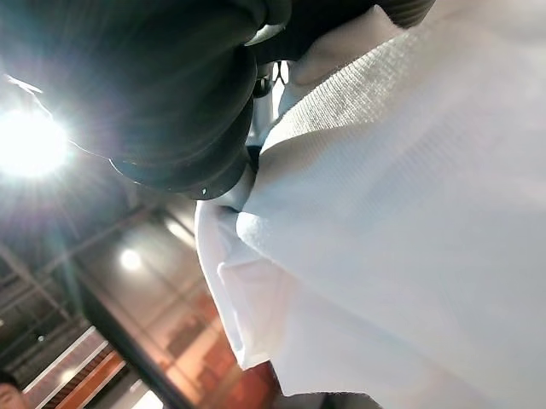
Range to pixel (473, 196) in cm? Answer in a sentence.
=> The range from the camera to pixel (473, 196) is 6.8 centimetres.
Pixel (528, 257) or pixel (43, 47), farther from camera? Answer in a sentence.
=> For pixel (528, 257) versus pixel (43, 47), the deeper object is pixel (528, 257).
Would pixel (525, 65) be more than 15 centimetres from the camera in this shot?
=> no
Find the distance between pixel (473, 240) and the camera. Use cm. Answer in a sentence.
=> Pixel (473, 240) lies at roughly 7.1 centimetres from the camera.
